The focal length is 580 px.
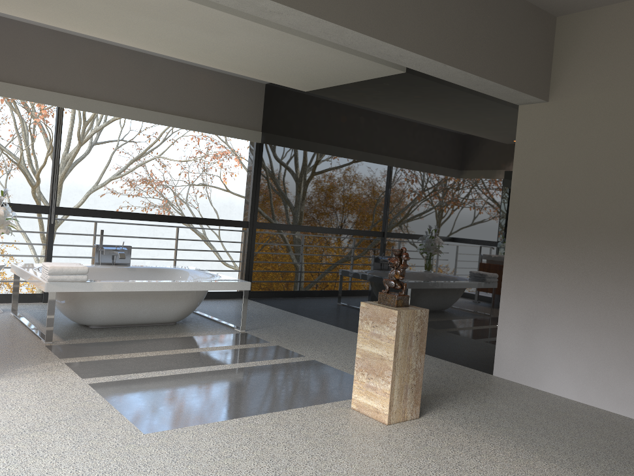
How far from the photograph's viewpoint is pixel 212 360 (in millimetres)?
4633

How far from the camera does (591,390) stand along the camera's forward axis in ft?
14.2

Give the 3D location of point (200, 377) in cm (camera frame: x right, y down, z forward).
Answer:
(-84, 100, 416)

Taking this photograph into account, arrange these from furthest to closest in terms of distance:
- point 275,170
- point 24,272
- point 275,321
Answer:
1. point 275,170
2. point 275,321
3. point 24,272

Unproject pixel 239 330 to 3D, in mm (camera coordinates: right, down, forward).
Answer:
(-779, 930, 5856)

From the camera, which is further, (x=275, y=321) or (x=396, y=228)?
(x=275, y=321)

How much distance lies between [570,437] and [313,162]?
4398mm

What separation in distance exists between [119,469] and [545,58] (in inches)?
165

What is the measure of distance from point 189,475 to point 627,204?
3.49 m

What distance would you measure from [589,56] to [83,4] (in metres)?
4.05

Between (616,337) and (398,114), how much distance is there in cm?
299

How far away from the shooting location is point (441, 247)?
5483 millimetres

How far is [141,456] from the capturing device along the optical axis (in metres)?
2.77

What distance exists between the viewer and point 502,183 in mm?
5002

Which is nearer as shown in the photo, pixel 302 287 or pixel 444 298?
pixel 444 298

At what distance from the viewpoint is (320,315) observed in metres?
6.82

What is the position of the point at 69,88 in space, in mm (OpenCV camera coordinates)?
(-2756, -1665, 6404)

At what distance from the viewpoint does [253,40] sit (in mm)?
5305

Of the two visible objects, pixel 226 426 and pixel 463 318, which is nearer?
pixel 226 426

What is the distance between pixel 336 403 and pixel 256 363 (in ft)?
3.40

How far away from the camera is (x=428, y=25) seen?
3749 mm

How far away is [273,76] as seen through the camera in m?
6.59

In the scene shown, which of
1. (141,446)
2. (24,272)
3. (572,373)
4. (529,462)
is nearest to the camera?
(141,446)
